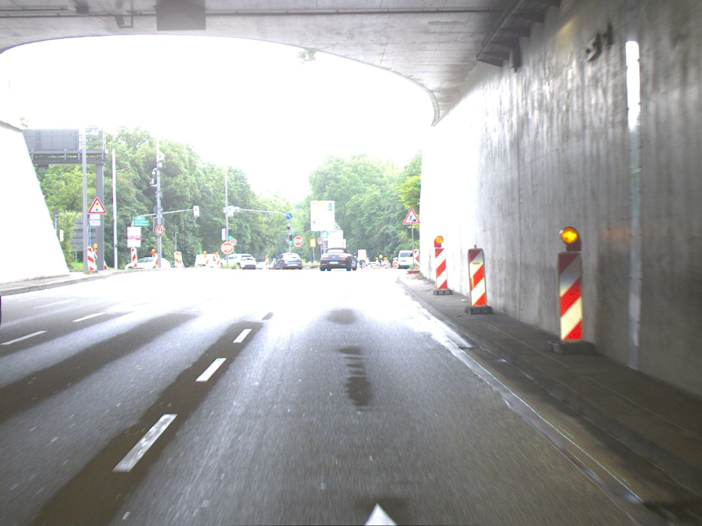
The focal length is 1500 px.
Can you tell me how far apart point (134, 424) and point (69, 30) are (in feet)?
49.5

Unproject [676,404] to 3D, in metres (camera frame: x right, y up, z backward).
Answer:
(2.56, -1.11, -11.85)

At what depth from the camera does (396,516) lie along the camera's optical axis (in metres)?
8.11

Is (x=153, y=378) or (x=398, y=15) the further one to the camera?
(x=398, y=15)

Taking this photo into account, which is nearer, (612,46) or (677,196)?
(677,196)

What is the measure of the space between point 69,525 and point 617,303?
10209 mm

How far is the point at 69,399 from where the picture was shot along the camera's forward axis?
13857mm

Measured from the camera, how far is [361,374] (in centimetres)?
1617

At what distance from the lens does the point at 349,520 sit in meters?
8.09

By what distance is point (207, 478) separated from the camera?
9.50 meters

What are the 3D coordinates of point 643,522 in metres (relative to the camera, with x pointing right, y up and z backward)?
(1.55, -1.37, -7.98)

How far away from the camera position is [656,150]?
48.0ft

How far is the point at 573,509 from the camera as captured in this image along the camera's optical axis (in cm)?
827

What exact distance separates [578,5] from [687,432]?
994 centimetres

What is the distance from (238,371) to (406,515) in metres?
8.65

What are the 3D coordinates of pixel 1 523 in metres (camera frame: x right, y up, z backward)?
(-1.86, -1.38, -7.98)

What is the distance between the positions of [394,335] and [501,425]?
35.0 ft

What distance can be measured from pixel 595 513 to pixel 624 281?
8.60m

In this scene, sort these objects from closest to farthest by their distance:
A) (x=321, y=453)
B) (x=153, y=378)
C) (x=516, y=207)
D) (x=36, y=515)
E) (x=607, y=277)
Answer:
1. (x=36, y=515)
2. (x=321, y=453)
3. (x=153, y=378)
4. (x=607, y=277)
5. (x=516, y=207)

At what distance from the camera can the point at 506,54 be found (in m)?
26.2

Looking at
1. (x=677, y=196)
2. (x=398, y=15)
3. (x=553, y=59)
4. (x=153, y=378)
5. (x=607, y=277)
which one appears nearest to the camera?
(x=677, y=196)

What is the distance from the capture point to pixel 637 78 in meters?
15.5

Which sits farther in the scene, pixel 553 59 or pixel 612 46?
pixel 553 59
